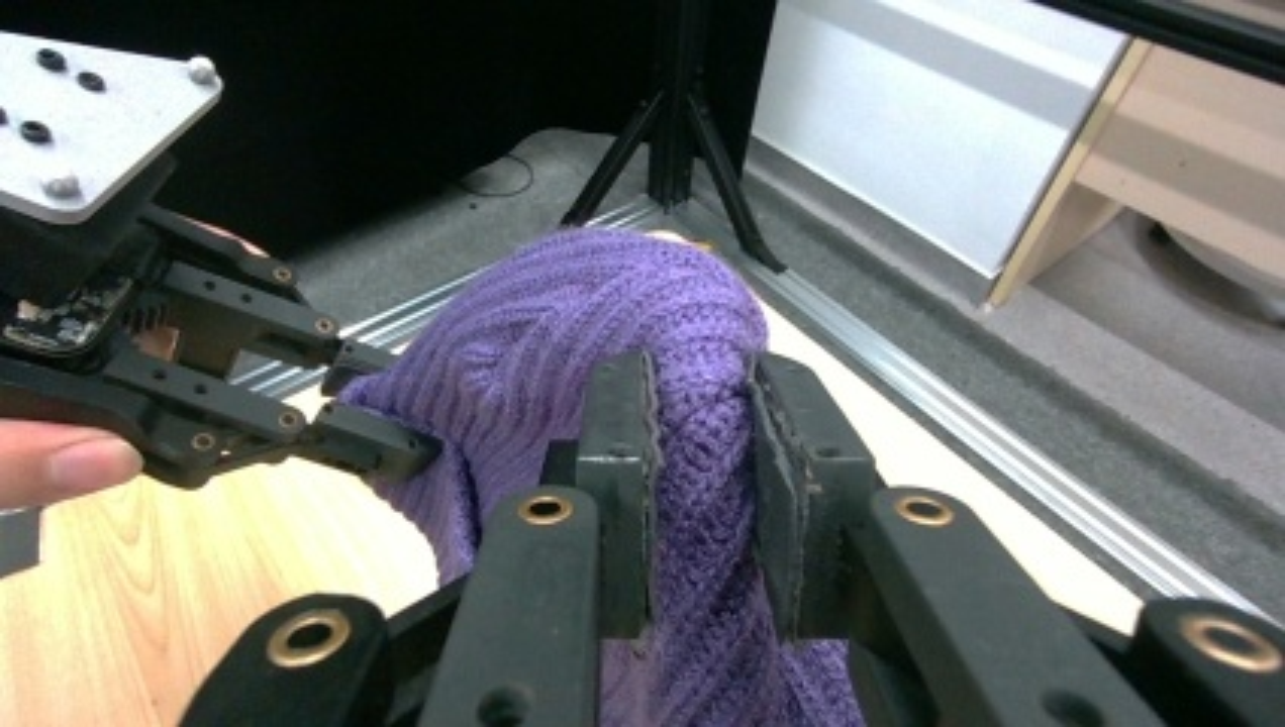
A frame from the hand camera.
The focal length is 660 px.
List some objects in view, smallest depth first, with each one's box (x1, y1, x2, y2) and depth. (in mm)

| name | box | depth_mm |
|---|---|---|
| white panel | [0, 33, 221, 224] | 138 |
| white panel | [755, 0, 1121, 276] | 1296 |
| black tripod stand | [564, 0, 785, 273] | 1464 |

